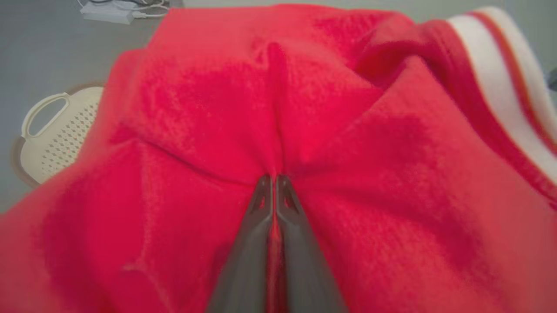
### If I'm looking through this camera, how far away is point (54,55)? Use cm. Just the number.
60.9

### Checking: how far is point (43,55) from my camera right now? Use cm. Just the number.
60.5

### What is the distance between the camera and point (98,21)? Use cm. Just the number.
66.5

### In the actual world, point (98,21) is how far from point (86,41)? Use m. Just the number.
0.104

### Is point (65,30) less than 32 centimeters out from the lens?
nope

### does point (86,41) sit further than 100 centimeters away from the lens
nope

